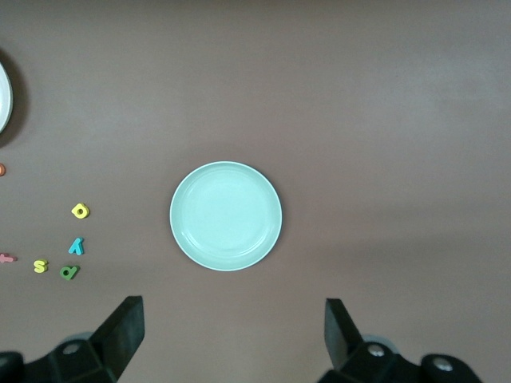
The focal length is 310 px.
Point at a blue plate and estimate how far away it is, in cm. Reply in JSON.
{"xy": [226, 211], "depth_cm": 56.7}
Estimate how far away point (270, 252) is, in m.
0.582
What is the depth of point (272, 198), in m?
0.551
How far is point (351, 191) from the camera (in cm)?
56.6
